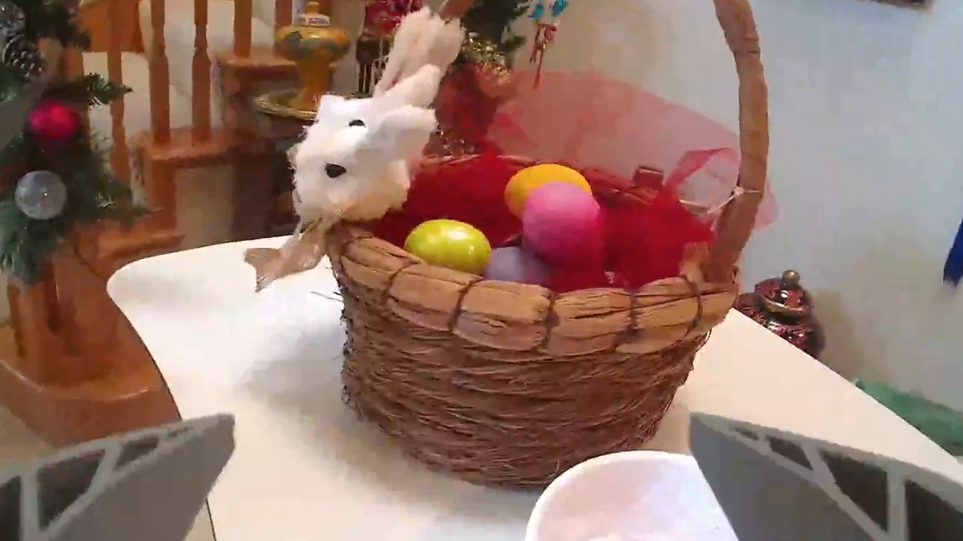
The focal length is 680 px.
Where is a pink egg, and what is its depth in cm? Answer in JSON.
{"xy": [564, 226], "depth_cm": 33.7}
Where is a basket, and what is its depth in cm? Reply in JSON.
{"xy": [496, 380], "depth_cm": 31.9}
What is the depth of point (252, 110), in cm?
144.4
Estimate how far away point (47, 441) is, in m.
1.345
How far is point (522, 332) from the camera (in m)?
0.298
